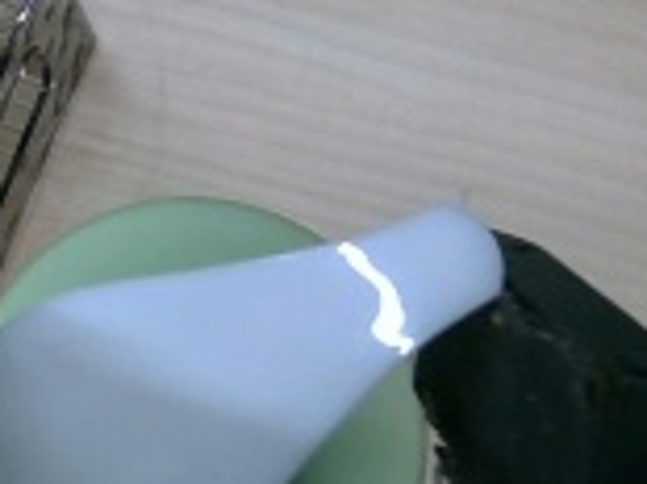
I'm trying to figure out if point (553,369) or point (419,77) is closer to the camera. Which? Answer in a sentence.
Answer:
Point (553,369) is closer to the camera.
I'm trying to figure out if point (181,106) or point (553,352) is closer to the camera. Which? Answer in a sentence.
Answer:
Point (553,352) is closer to the camera.
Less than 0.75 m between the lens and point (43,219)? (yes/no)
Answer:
yes
